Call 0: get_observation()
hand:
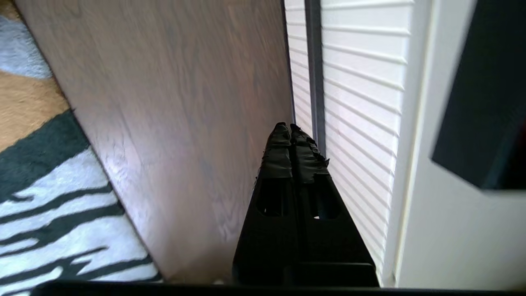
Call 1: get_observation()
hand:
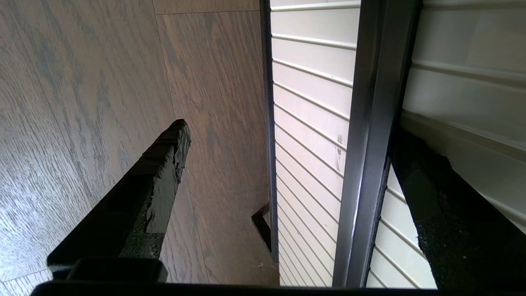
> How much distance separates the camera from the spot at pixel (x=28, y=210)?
33 centimeters
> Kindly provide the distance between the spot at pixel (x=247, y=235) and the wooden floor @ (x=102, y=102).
32 centimeters
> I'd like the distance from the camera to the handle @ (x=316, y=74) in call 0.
35 centimeters
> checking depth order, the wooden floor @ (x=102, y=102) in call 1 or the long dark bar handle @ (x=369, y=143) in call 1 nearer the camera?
The long dark bar handle
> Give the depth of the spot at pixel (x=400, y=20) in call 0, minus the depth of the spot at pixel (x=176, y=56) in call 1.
-12 centimeters
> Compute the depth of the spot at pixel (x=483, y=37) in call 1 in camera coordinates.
8 centimeters
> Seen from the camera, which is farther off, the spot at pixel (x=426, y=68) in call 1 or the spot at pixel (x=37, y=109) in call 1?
The spot at pixel (x=37, y=109) in call 1
